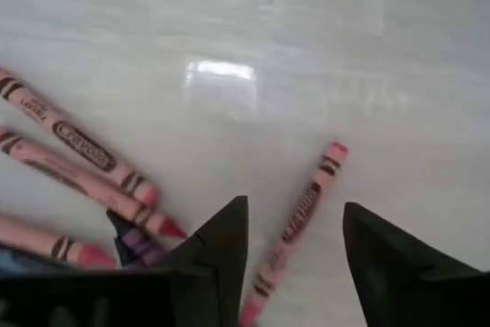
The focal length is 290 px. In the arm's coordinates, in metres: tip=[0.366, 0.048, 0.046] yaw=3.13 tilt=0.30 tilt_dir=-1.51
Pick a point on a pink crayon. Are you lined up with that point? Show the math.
Pink crayon: at (295, 218)
Going straight down, the gripper lands at: (291, 201)
Error right in the image ~ 0.001 m
Error up in the image ~ -0.007 m
Image right, in the arm's axes = (cos(yaw), sin(yaw)) = (cos(3.13), sin(3.13)) = (-1.000, 0.012)
Image up, in the arm's axes = (-sin(yaw), cos(yaw)) = (-0.012, -1.000)
Move = error right * image right + error up * image up = 0.001 * (-1.000, 0.012) + (-0.007) * (-0.012, -1.000) = (-0.001, 0.007) m
Target = tip + move = (0.366, 0.048) + (-0.001, 0.007) = (0.365, 0.055) m
Distance to move = sqrt((-0.001)**2 + 0.007**2) = 0.007 m
Lined up (within 0.02 m)? 0.007 < 0.02, so yes
